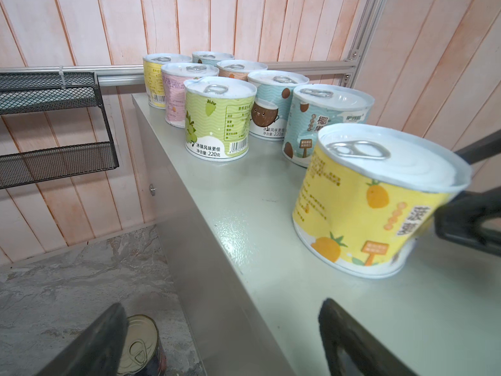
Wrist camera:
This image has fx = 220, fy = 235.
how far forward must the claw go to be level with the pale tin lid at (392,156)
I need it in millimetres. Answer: 50 mm.
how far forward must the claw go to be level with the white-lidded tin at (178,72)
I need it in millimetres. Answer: 226 mm.
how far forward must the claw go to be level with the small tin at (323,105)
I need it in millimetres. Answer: 140 mm.
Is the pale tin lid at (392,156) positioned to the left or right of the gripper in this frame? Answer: Right.
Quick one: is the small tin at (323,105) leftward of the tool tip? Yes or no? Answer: No.
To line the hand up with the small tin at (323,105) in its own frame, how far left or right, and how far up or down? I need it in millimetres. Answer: Right by 93 mm / up by 65 mm.
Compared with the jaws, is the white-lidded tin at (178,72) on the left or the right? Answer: Left.
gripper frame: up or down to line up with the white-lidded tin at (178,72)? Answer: Up.
